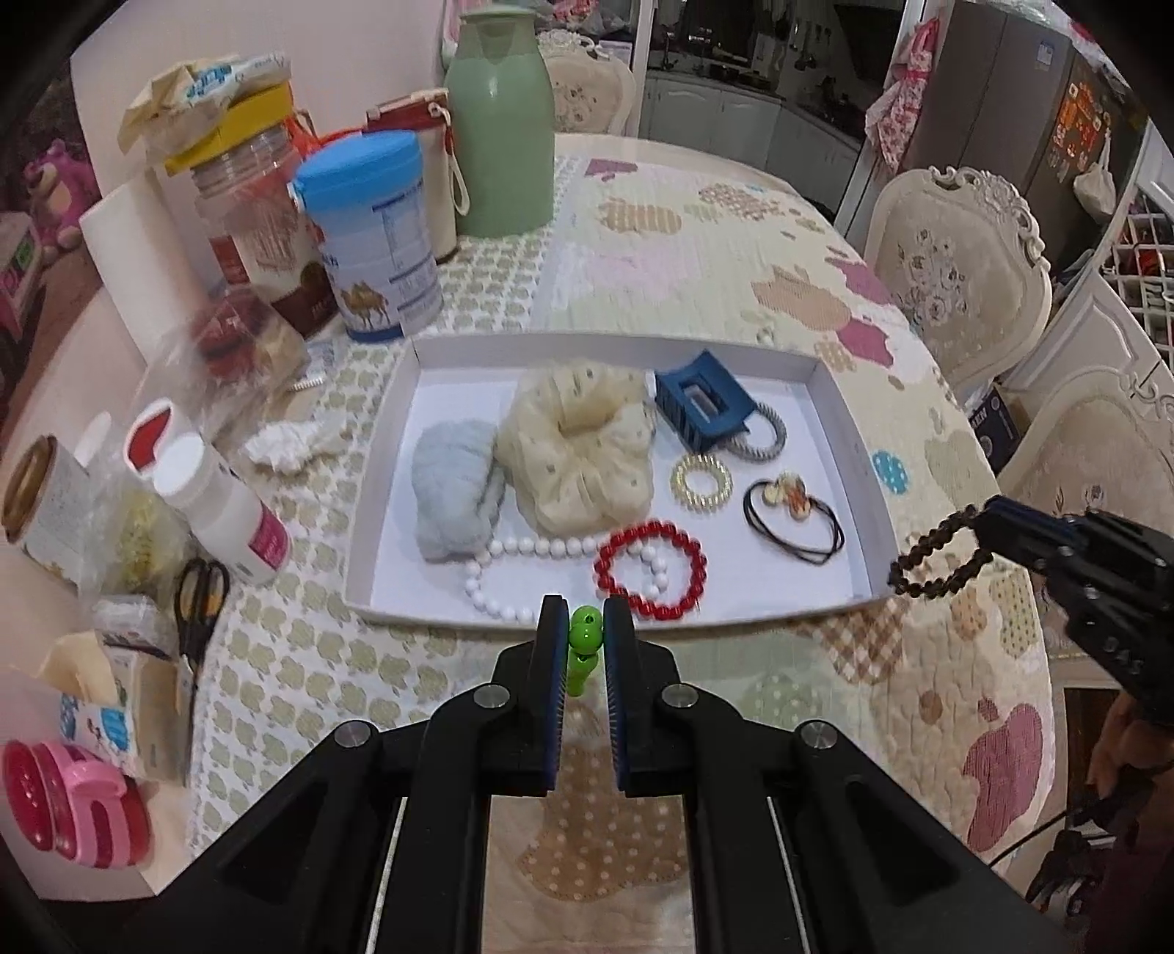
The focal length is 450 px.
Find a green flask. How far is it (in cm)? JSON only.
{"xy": [498, 118], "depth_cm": 33.2}
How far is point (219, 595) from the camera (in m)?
0.230
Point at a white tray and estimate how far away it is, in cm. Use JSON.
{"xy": [836, 401], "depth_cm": 31.4}
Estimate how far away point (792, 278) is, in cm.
45.3
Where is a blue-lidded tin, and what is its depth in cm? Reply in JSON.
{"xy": [373, 241], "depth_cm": 27.4}
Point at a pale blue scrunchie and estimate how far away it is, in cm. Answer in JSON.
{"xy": [454, 495], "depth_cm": 23.8}
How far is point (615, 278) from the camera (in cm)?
41.5
